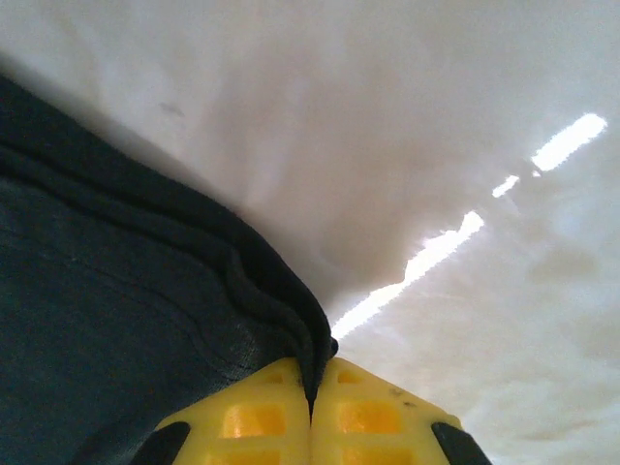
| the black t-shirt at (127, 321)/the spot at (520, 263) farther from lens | The black t-shirt at (127, 321) |
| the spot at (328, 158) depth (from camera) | 0.09m |
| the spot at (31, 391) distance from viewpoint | 0.14m |
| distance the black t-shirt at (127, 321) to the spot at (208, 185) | 0.05m |
